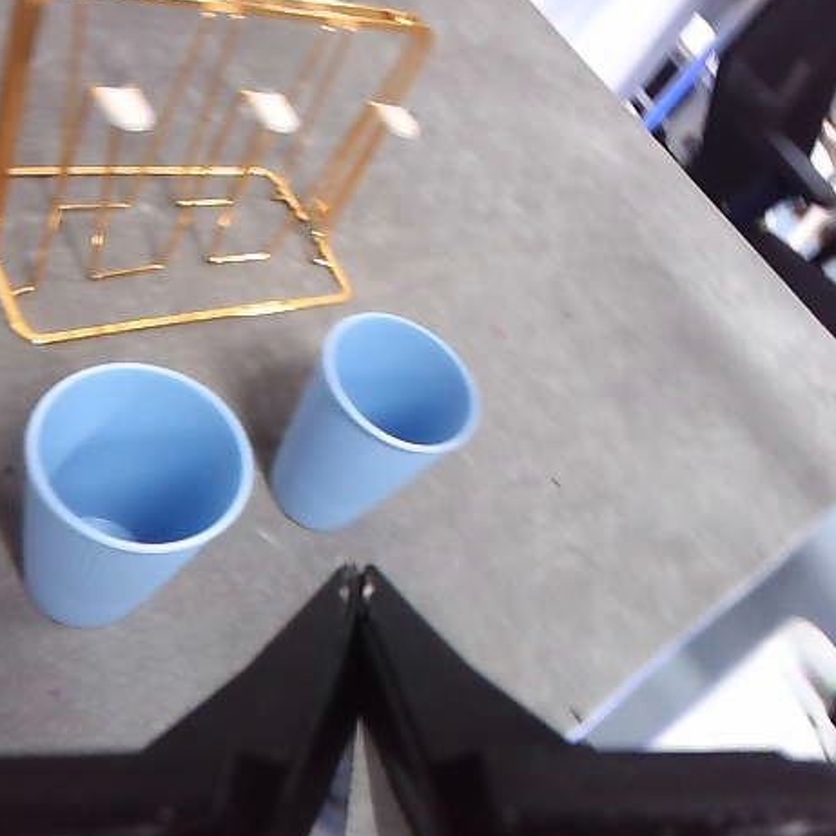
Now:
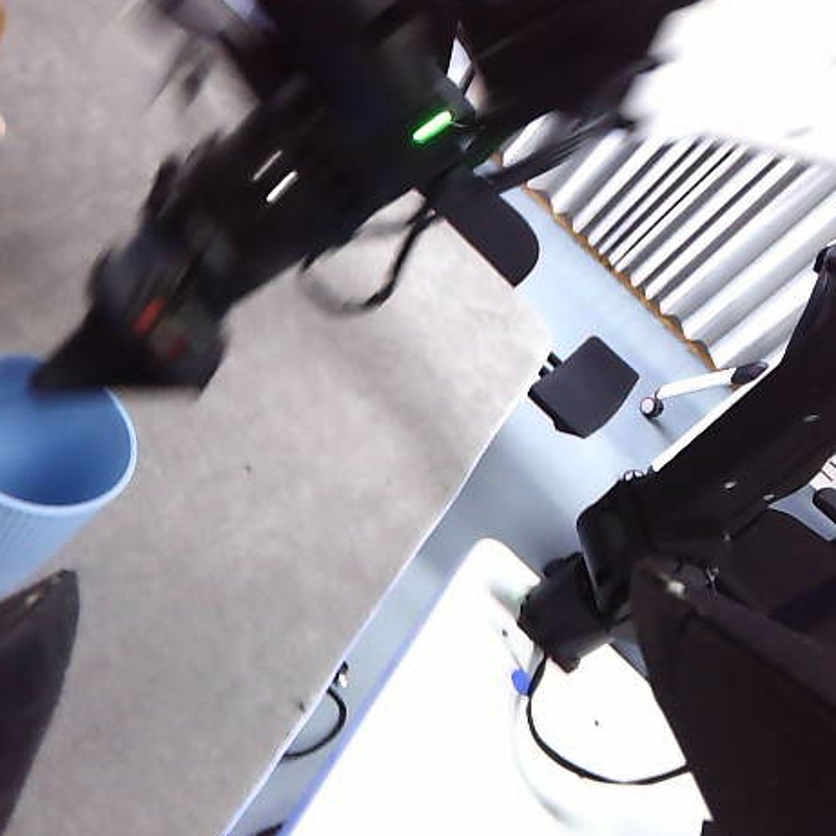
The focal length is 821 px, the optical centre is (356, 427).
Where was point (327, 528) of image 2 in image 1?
[627, 558]
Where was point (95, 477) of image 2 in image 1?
[436, 428]
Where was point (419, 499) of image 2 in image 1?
[730, 558]
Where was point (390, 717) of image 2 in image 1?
hidden
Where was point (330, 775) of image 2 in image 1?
hidden
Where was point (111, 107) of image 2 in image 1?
[480, 151]
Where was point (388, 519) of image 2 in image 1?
[693, 568]
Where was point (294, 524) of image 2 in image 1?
[594, 545]
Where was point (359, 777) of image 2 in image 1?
hidden
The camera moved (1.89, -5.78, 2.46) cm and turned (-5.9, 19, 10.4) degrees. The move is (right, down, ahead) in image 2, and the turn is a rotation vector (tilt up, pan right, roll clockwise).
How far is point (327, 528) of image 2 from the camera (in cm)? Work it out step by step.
Match in image 1: (627, 558)
Lens distortion: small
With the camera's turn undone = (627, 558) rotated by (5.9, -19, -10.4) degrees = (356, 444)
Disparity in y = 444 - 528 = -84 px
Pixels from centre = 444 - 427 = 17 px
Depth = (focal length * move down - pixels from centre * move ahead) / disparity = (821 * (-5.78) - 17 * 2.46) / (-84) = (-4745.38 - 41.82) / (-84) = -4787.2 / (-84) = 57.0 cm
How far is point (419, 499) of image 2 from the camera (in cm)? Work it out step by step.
Match in image 1: (730, 558)
Lens distortion: small
With the camera's turn undone = (730, 558) rotated by (5.9, -19, -10.4) degrees = (443, 425)
Disparity in y = 425 - 499 = -74 px
Pixels from centre = 425 - 427 = -2 px
Depth = (focal length * move down - pixels from centre * move ahead) / disparity = (821 * (-5.78) - (-2) * 2.46) / (-74) = (-4745.38 - (-4.92)) / (-74) = -4740.46 / (-74) = 64.1 cm
